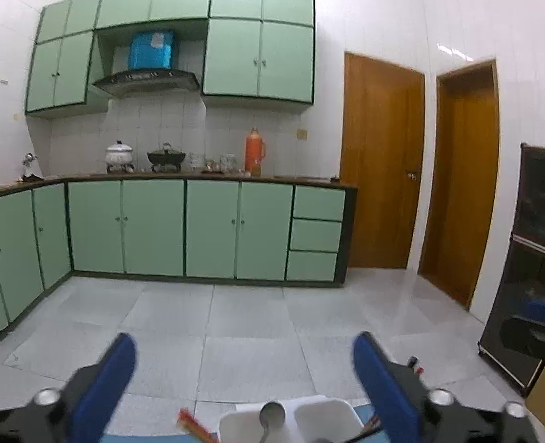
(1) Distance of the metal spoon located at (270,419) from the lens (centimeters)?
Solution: 27
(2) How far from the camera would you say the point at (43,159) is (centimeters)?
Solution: 215
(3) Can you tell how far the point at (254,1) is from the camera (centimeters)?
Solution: 185
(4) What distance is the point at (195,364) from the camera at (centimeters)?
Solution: 122
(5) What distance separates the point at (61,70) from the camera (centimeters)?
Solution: 175
